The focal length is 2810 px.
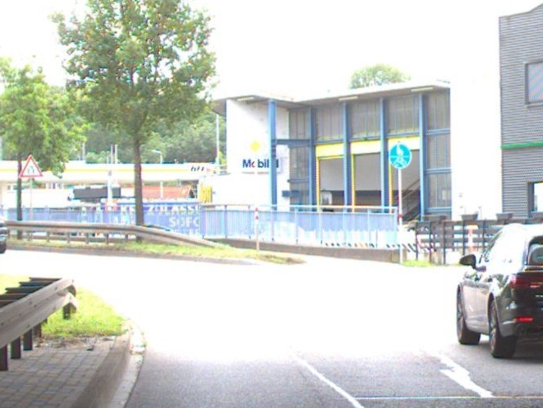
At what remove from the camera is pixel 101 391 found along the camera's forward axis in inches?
908

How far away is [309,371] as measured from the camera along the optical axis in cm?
2803

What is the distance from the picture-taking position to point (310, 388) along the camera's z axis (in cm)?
2531

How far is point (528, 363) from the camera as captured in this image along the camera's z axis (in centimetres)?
2924

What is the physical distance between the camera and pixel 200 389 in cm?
2510

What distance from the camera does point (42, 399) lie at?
72.2ft

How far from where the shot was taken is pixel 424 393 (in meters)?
24.7
